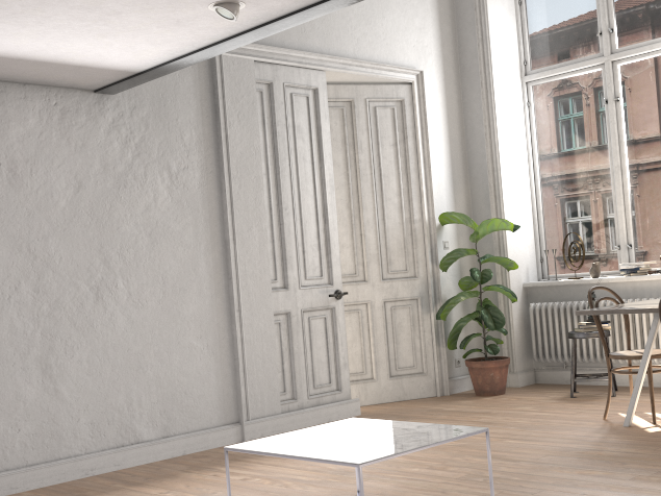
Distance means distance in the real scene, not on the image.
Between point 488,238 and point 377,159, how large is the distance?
1351 millimetres

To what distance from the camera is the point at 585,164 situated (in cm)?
851

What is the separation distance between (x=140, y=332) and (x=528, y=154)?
4443 millimetres

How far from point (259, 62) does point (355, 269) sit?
202cm

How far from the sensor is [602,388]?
800 centimetres

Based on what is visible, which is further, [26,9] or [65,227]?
[65,227]

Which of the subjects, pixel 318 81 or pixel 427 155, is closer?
pixel 318 81

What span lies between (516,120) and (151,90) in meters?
3.88

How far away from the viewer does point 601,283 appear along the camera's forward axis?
8173 millimetres

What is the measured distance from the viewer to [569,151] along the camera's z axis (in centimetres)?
861

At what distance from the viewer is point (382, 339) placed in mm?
8073

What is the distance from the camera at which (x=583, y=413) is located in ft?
22.2

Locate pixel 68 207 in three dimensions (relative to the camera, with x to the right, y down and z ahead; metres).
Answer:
(-1.66, -0.25, 5.80)

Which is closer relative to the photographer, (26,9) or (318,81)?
(26,9)

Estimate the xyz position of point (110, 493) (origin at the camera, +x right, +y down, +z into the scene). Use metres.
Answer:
(-1.25, 1.39, 5.19)

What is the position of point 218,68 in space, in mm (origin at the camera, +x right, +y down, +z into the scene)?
(-823, -1313, 6750)

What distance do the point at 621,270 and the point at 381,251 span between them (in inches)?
81.7

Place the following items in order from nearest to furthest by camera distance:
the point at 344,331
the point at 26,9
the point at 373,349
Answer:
the point at 26,9
the point at 344,331
the point at 373,349

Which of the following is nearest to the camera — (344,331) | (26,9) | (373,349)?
(26,9)

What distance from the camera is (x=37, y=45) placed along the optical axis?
483 centimetres

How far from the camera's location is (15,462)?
5.42 meters

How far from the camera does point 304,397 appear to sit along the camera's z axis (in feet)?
23.4

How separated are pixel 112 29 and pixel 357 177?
12.2 ft
